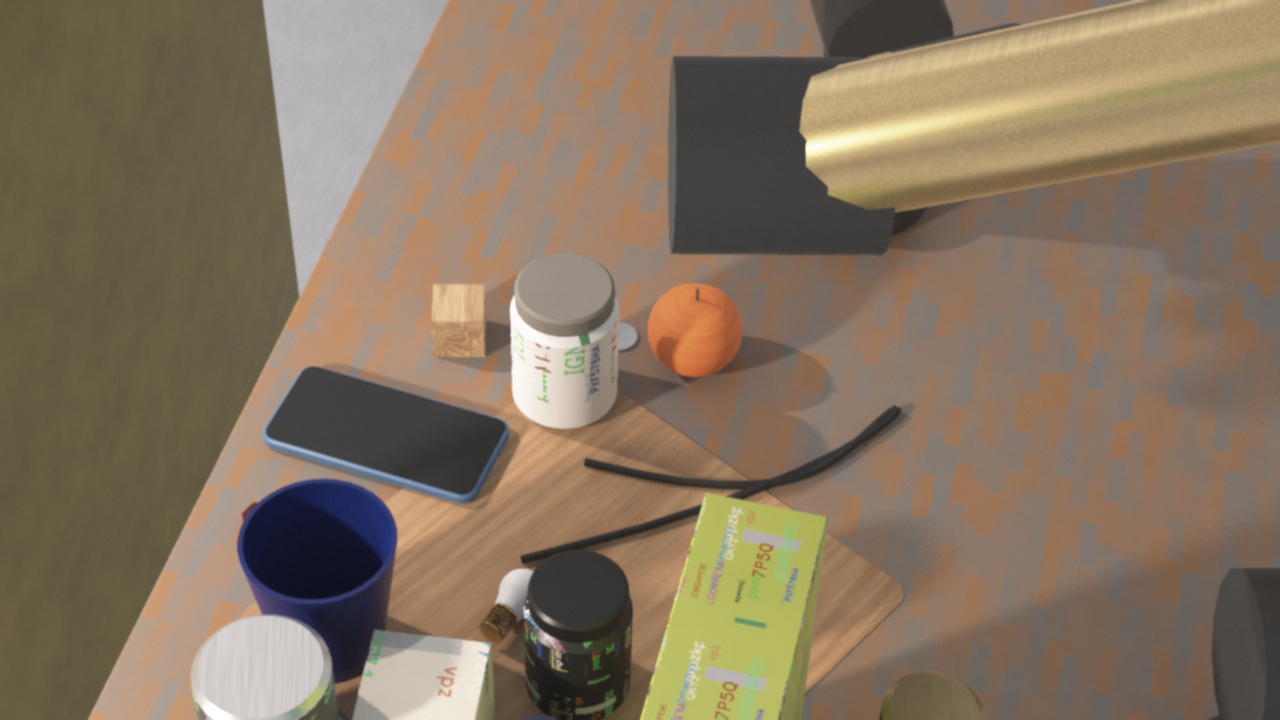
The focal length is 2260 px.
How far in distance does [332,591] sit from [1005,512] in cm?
42.1

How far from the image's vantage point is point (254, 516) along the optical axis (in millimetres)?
1279

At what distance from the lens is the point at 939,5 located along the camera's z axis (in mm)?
1445

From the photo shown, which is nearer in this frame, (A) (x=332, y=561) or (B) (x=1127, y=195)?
(A) (x=332, y=561)

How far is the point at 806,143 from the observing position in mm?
1036

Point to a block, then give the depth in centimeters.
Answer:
[458, 320], 147.1 centimeters

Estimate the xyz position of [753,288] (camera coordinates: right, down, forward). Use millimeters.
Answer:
(78, -49, 1546)

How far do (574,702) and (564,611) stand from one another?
0.068 m

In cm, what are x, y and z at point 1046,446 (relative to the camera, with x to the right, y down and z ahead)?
(26.2, 5.6, 145.4)

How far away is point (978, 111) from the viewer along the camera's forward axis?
3.262ft

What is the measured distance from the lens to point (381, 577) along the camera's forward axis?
1.253m

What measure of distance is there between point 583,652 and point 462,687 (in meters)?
0.069

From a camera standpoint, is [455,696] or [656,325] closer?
[455,696]

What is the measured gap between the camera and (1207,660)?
52.83 inches

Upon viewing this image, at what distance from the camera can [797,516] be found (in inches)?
44.43

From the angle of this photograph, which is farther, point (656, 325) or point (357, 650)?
point (656, 325)

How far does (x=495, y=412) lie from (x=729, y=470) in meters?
0.158

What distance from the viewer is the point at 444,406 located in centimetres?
145.3
